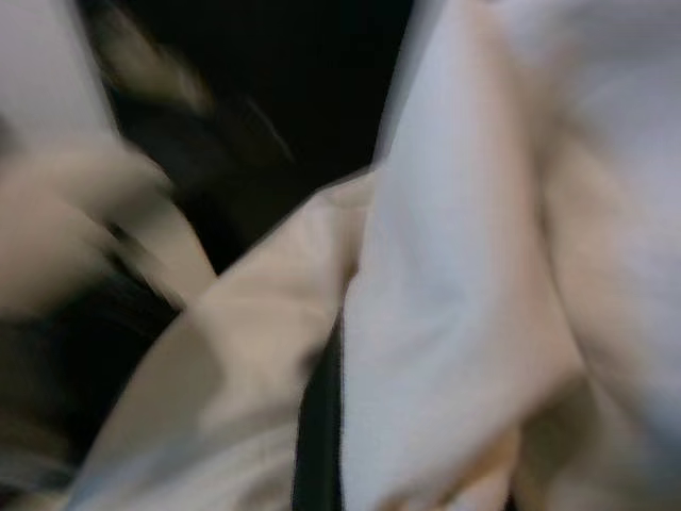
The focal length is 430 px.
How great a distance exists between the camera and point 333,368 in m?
0.069

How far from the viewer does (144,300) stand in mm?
150

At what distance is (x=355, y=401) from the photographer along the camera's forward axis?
6.4 centimetres

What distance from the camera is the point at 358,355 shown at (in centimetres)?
6.8

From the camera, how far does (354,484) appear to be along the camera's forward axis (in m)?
0.060

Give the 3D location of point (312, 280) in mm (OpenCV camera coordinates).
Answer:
(-7, 7, 103)

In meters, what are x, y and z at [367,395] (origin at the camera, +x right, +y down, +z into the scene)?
(0.004, 0.022, 0.064)

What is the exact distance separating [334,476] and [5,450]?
0.367 feet

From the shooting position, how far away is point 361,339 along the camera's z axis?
0.226ft

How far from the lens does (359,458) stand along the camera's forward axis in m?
0.060

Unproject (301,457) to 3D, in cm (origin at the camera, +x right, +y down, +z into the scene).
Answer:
(-0.6, 3.2, 6.6)

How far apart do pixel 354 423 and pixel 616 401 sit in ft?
0.129

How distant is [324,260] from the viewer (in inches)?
4.08

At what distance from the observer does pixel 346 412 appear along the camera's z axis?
6.4 centimetres
